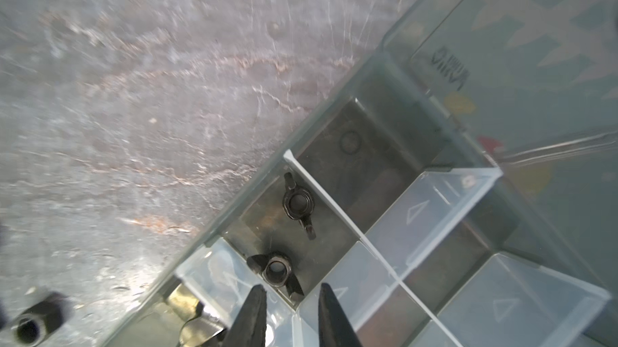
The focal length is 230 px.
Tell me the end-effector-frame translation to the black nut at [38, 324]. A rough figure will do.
It's 16 cm left, 5 cm down and 2 cm forward in the gripper's frame.

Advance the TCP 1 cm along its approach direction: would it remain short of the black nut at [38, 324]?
Yes

